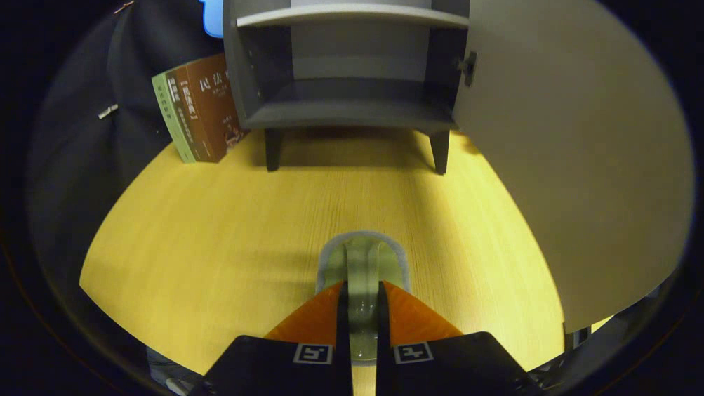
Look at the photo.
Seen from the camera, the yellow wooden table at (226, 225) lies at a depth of 29.6 cm.
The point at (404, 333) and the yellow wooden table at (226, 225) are 29.5 cm apart.
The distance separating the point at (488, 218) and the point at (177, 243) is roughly 45.9 cm.
